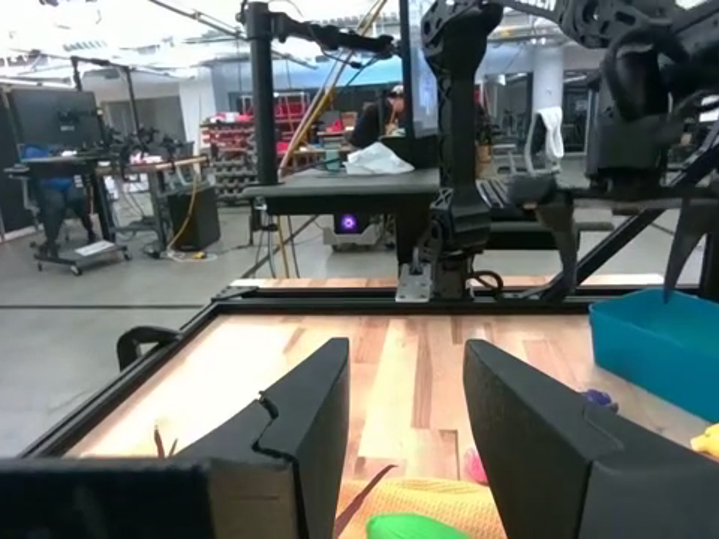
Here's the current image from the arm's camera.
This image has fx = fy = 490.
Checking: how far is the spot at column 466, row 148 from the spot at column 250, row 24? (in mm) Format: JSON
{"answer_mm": 555}
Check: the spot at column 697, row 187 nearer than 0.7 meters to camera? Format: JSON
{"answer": true}
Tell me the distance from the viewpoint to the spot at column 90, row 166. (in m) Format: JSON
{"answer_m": 3.633}
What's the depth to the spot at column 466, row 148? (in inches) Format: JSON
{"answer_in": 25.5}
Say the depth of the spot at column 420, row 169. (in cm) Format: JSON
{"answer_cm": 113.5}
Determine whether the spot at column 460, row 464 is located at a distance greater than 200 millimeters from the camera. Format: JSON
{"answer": true}
